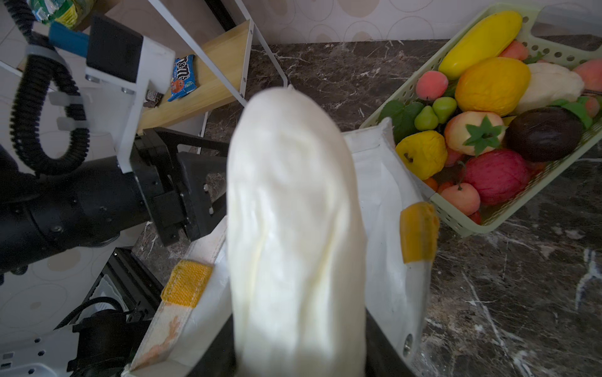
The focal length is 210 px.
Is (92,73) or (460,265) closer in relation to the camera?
(92,73)

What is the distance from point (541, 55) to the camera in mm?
318

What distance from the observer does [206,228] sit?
0.18m

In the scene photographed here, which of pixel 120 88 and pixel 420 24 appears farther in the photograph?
pixel 420 24

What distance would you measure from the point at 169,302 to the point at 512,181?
404mm

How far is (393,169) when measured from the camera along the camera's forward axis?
0.17 metres

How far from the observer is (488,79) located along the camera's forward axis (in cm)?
26.6

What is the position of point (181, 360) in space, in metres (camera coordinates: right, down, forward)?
(-0.118, 0.160, 0.206)

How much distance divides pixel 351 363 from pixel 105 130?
0.19 metres

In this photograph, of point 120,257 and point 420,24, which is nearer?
point 420,24

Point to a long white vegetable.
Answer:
(293,212)

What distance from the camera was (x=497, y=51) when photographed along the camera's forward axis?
0.30m

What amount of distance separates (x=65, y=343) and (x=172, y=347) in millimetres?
253

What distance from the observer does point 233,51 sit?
0.43 m

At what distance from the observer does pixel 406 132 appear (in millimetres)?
339

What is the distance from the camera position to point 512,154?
26.2 cm

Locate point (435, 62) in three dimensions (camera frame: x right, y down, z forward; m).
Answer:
(0.217, -0.187, 0.338)

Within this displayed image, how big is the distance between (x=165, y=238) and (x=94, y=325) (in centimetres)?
34.1
